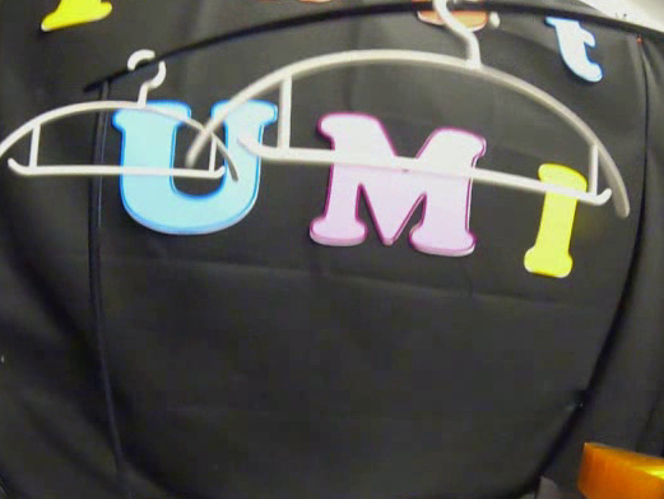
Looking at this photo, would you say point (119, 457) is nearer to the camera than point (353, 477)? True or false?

true

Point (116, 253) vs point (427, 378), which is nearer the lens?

point (116, 253)

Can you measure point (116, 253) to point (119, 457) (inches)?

18.1 inches

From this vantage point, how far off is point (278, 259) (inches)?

30.6 inches

